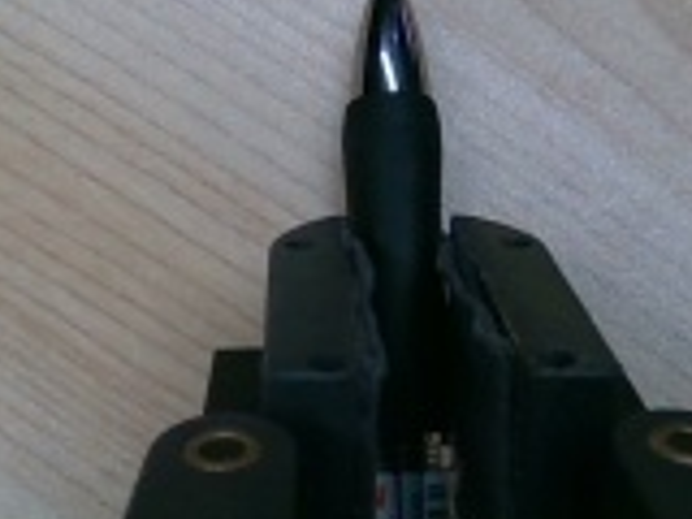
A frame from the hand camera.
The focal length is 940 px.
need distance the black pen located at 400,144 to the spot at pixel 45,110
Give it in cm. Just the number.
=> 5.0
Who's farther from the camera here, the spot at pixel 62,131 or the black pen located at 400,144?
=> spot at pixel 62,131
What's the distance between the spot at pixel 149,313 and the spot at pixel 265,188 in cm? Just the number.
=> 2.1
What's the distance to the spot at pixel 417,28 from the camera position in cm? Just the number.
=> 12.1
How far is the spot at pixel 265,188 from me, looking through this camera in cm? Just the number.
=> 11.7
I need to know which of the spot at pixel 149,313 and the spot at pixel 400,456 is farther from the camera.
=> spot at pixel 149,313
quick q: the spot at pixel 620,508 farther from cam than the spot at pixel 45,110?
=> No
